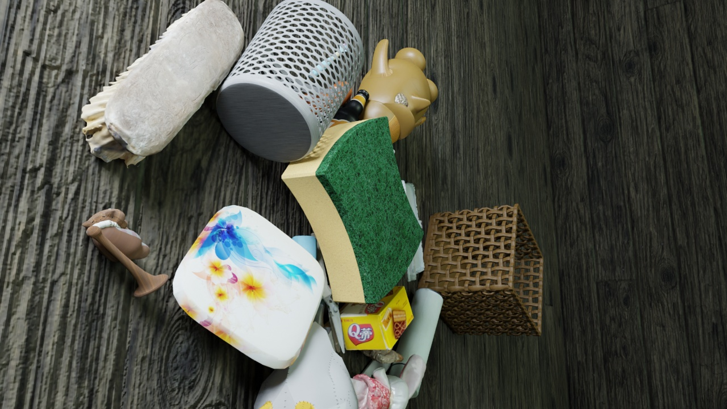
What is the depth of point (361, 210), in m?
0.77
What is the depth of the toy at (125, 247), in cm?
53.8
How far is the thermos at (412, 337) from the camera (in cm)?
106.8
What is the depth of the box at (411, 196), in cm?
111.4
